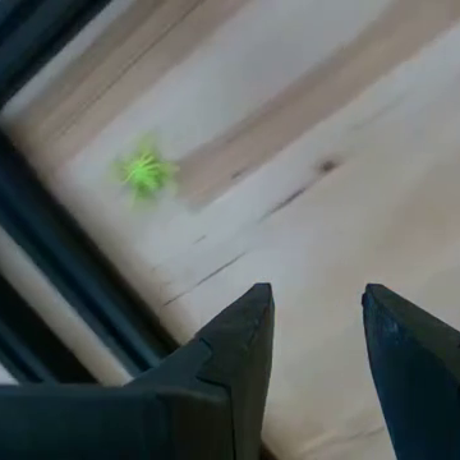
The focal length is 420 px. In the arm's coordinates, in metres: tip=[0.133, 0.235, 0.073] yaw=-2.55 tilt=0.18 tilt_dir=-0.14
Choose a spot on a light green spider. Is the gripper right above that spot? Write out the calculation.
Light green spider: pixel (145, 171)
Where the gripper would land: (331, 232)
Error right in the picture ≈ -0.087 m
Error up in the picture ≈ 0.027 m
Picture right, in the arm's axes = (cos(yaw), sin(yaw)) = (cos(-2.55), sin(-2.55)) = (-0.830, -0.558)
Picture up, in the arm's axes = (-sin(yaw), cos(yaw)) = (0.558, -0.830)
Move = error right × picture right + error up × picture up = -0.087 × (-0.830, -0.558) + 0.027 × (0.558, -0.830) = (0.087, 0.026) m
Target = tip + move = (0.133, 0.235) + (0.087, 0.026) = (0.220, 0.261) m
Distance to move = √(0.087² + 0.026²) = 0.091 m
Lined up (within 0.02 m)? 0.091 ≥ 0.02, so no
